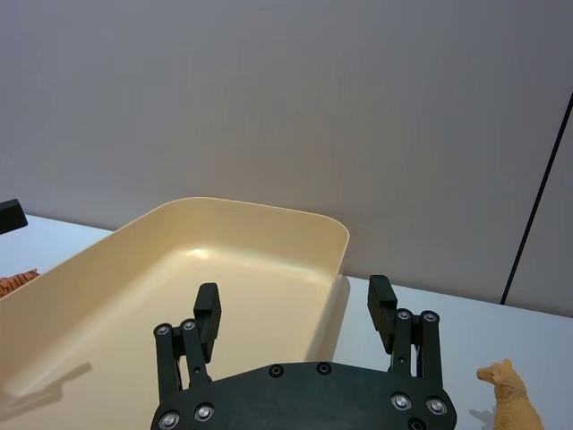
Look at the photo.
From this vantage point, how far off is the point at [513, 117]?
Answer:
12.6 in.
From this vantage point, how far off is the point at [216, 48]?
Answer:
15.1 in.
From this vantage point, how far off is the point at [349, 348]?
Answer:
13.7 in.
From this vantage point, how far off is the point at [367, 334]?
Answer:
14.3 in.
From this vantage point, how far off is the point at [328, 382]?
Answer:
4.3 in.
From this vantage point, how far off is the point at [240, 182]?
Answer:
17.8 in.
